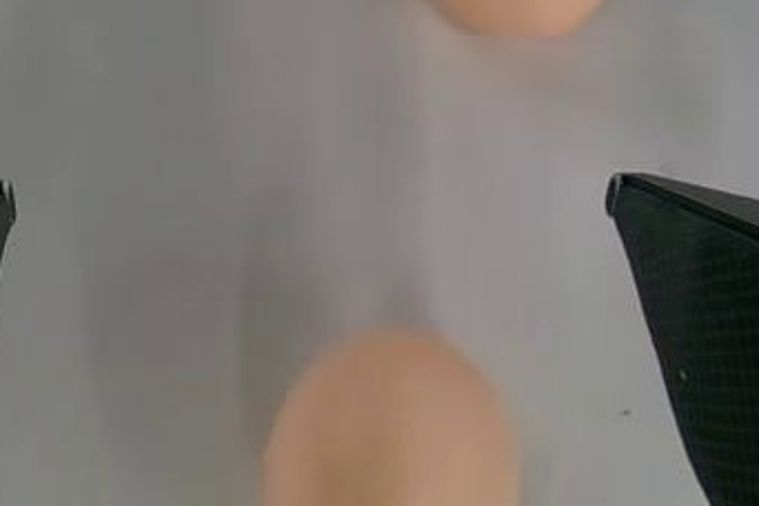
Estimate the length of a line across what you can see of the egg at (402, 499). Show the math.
Physical size ~ 3.9 cm
Endpoints: (262, 499), (518, 499)
Apparent size = 518 - 262 = 256 px
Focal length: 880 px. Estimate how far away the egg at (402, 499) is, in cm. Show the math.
Depth = focal length * physical size / apparent size = 880 * 3.9 / 256 = 13.4 cm
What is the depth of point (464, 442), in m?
0.130
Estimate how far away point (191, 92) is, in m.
0.202
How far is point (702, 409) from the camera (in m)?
0.082
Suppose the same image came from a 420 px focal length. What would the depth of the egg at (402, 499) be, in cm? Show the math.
Depth = focal length * physical size / apparent size = 420 * 3.9 / 256 = 6.4 cm
